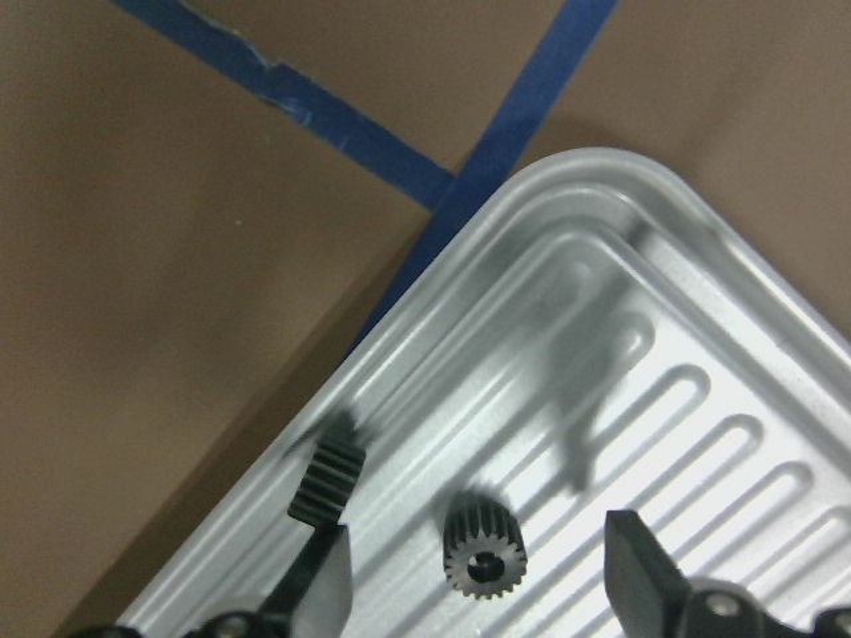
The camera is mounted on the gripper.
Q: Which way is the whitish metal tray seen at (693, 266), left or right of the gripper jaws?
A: right
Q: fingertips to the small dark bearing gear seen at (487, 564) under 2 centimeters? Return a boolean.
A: true
